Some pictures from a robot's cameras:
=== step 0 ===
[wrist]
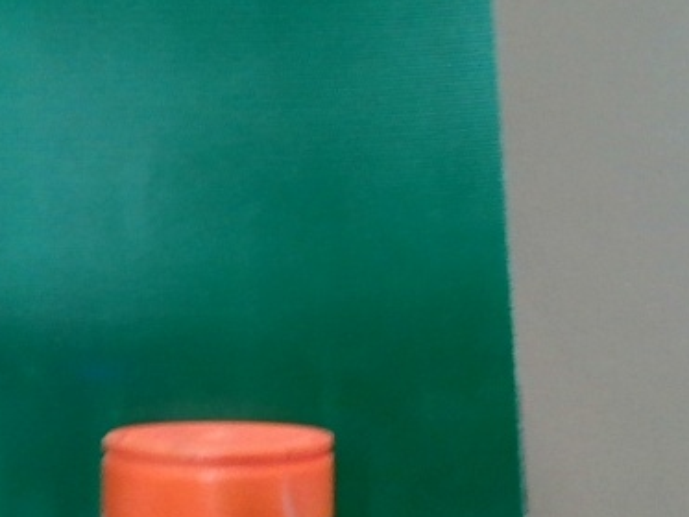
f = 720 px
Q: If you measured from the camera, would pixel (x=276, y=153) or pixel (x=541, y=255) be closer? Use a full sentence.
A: Pixel (x=276, y=153) and pixel (x=541, y=255) differ in depth, and the closer of them is pixel (x=276, y=153).
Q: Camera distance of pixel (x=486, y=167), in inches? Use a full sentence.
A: From the lens, pixel (x=486, y=167) is about 7.2 in away.
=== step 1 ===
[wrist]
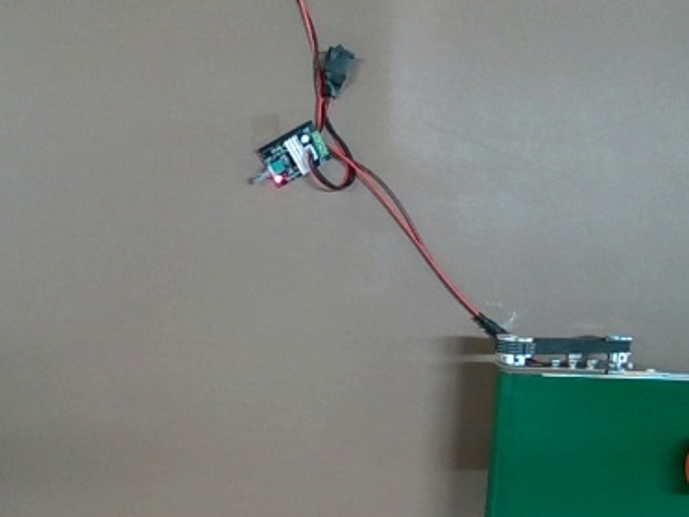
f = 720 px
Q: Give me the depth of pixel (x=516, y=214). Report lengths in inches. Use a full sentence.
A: The z-distance from the camera to pixel (x=516, y=214) is 24.7 in.
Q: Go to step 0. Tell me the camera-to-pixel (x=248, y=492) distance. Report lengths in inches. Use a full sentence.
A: Measured from the camera, pixel (x=248, y=492) is 4.9 in away.
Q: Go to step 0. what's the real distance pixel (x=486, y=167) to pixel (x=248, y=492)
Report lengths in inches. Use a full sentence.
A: In the real scene, pixel (x=486, y=167) and pixel (x=248, y=492) are separated by 3.9 in, point to point.
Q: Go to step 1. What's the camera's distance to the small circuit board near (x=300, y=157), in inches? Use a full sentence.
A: The estimated depth of the small circuit board near (x=300, y=157) from the camera is 22.9 in.
